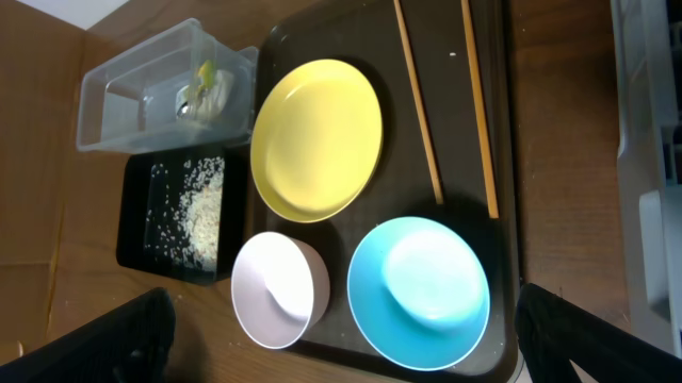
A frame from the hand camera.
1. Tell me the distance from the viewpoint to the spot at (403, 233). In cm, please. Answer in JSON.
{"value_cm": 30.8}
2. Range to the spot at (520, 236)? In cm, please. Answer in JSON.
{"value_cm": 27.9}
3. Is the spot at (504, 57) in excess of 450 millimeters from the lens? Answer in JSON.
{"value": false}
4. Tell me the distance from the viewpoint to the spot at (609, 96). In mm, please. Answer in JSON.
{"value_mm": 256}
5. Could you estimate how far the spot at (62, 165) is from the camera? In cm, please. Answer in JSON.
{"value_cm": 84.0}
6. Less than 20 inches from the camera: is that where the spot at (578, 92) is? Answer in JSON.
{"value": true}
